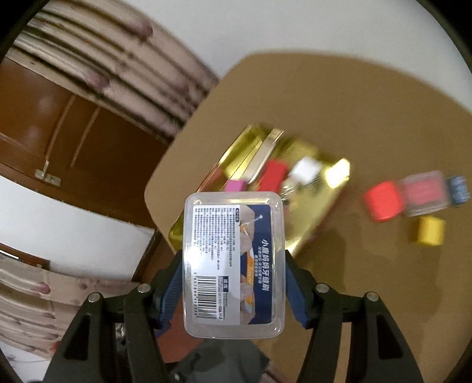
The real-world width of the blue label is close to 1.9 in.
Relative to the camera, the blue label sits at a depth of 3.9 in.
